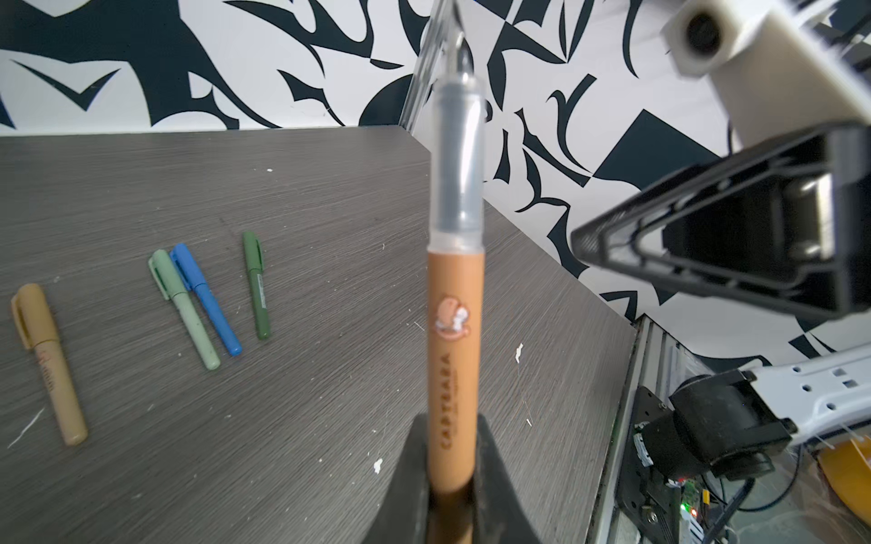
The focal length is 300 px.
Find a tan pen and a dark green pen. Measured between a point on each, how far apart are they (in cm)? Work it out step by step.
Tan pen: pixel (455, 269), depth ≈ 5.9 cm
Dark green pen: pixel (249, 239), depth ≈ 36.3 cm
Offset across the image ≈ 23.9 cm
Depth offset = 36.3 - 5.9 = 30.4 cm
Straight-line distance = √(offset across the image² + depth offset²) = √(23.9² + 30.4²) = 38.7 cm
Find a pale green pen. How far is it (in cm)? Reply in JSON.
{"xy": [168, 278], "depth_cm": 29.3}
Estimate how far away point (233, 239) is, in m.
0.366
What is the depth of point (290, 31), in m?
0.514
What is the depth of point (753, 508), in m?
0.408
